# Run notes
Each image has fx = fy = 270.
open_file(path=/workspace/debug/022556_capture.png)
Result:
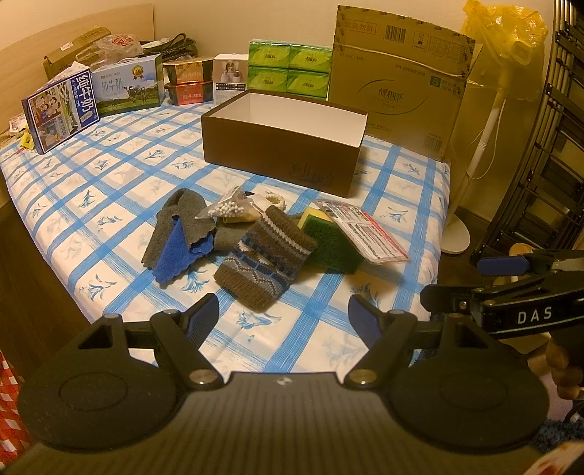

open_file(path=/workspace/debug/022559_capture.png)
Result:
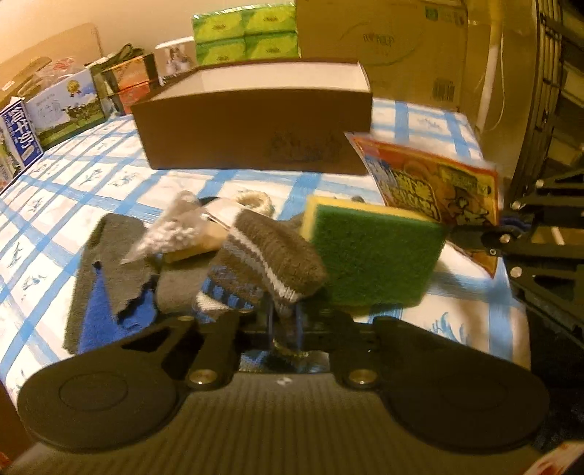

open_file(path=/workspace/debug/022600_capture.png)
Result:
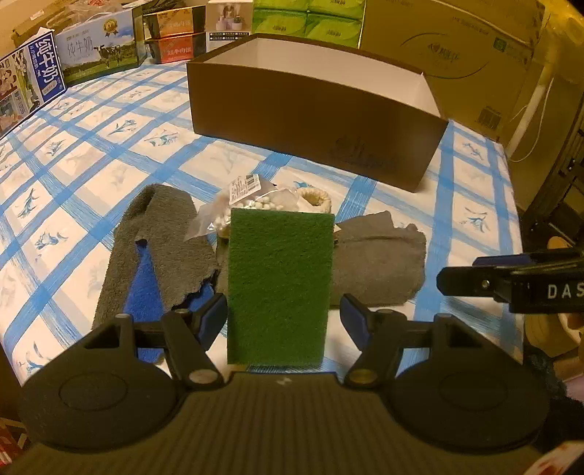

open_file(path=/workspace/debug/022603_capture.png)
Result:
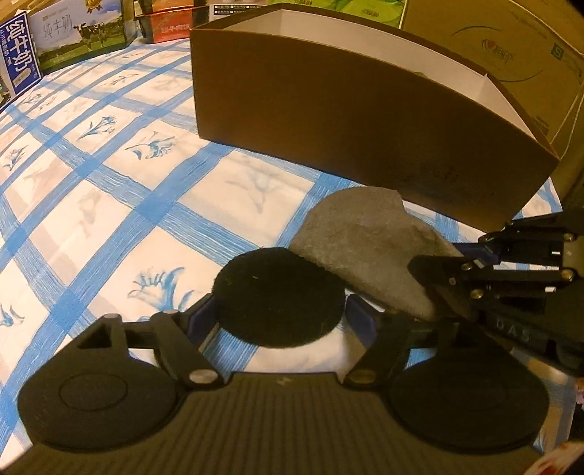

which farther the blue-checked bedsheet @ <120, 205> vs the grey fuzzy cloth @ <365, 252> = the blue-checked bedsheet
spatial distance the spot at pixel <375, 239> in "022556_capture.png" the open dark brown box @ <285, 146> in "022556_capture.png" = 27 cm
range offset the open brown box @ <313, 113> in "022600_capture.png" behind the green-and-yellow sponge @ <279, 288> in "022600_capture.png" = 16 cm
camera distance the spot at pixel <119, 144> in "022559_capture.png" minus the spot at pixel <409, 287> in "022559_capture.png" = 33 cm
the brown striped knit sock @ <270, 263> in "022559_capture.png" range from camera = 14 cm
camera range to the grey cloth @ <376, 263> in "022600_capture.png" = 23 cm
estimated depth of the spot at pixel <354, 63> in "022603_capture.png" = 16 cm
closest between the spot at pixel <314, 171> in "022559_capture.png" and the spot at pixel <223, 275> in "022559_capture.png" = the spot at pixel <223, 275> in "022559_capture.png"
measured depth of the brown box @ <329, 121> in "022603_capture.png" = 21 cm
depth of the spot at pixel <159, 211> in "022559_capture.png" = 33 cm
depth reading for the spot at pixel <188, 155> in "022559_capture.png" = 38 cm
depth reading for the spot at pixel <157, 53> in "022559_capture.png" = 58 cm
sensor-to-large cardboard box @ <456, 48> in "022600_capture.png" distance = 40 cm
